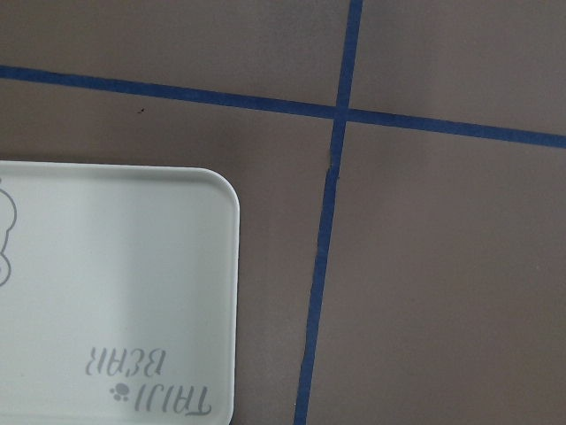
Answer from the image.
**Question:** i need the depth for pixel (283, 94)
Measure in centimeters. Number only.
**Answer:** 32.9

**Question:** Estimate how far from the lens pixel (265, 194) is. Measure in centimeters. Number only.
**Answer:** 33.3

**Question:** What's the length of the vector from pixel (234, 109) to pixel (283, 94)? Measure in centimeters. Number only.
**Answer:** 4.1

